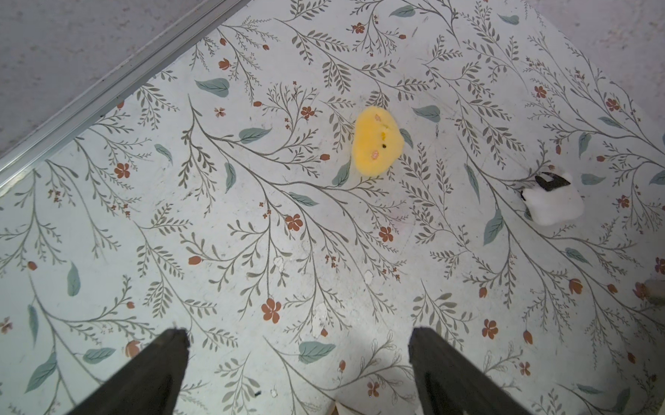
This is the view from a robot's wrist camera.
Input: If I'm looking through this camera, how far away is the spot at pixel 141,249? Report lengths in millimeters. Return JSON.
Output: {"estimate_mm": 202}
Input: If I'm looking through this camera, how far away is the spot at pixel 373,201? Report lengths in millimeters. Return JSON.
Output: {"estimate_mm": 251}
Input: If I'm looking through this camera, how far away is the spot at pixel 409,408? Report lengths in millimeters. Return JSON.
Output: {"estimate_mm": 230}
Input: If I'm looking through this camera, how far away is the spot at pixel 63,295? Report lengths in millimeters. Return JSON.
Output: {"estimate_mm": 185}
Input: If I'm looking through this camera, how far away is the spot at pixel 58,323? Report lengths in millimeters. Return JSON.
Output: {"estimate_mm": 182}
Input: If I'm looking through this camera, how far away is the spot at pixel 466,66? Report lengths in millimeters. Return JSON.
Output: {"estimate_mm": 296}
